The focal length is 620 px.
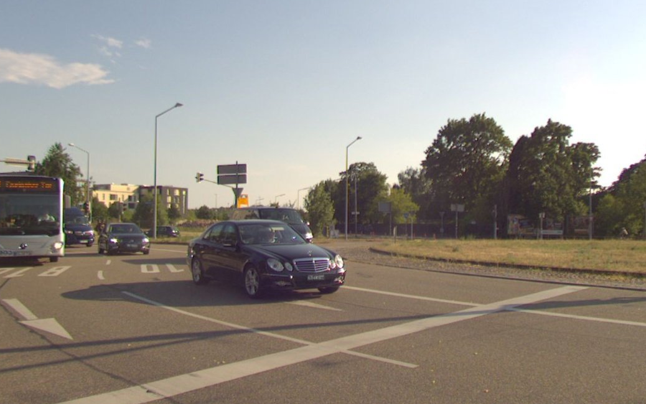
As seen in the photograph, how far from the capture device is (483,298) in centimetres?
1131

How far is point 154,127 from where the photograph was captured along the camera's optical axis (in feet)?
159

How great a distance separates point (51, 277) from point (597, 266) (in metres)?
13.9

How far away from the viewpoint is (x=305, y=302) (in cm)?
1065

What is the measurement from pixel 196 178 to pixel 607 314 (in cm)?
5039

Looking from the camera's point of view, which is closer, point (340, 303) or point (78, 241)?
point (340, 303)

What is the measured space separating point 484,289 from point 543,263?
513 centimetres

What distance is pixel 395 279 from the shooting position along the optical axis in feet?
48.6

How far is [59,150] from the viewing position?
73416 mm

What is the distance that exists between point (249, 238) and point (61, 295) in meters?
4.49

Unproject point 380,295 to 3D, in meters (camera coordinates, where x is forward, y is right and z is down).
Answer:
(11.73, 1.09, 1.73)

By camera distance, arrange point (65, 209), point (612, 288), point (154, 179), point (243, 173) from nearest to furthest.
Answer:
point (612, 288), point (65, 209), point (243, 173), point (154, 179)

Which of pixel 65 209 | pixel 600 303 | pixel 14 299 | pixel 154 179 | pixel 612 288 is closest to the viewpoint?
pixel 600 303

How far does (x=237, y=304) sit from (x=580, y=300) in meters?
6.03

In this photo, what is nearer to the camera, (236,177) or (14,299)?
(14,299)

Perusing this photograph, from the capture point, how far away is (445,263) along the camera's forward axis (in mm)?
19015

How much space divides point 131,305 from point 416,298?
16.4 feet

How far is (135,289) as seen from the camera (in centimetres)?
1292

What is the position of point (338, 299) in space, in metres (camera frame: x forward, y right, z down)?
(11.24, 0.28, 1.72)

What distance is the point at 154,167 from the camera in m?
48.5

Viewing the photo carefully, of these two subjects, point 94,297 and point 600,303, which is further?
point 94,297

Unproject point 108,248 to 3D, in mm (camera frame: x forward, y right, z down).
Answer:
(27929, -9589, 2034)

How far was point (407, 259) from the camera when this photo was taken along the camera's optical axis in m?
21.1
